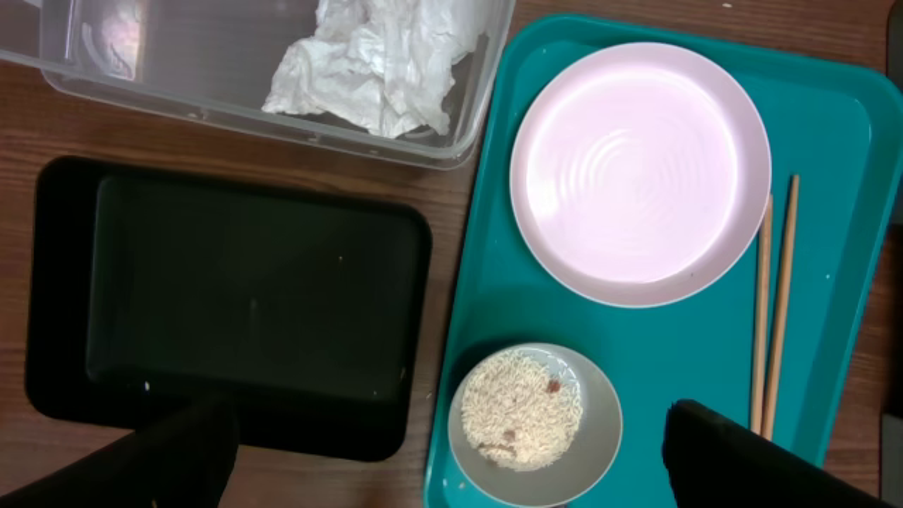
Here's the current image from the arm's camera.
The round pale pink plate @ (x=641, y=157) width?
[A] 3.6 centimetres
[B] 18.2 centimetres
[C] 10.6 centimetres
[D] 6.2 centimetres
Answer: [B] 18.2 centimetres
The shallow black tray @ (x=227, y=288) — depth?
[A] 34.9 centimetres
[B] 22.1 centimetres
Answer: [A] 34.9 centimetres
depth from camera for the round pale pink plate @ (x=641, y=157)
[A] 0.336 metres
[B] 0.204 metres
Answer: [A] 0.336 metres
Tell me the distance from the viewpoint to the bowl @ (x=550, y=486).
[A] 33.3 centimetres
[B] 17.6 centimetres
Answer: [A] 33.3 centimetres
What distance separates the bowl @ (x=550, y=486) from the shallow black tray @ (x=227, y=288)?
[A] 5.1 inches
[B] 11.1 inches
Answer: [B] 11.1 inches
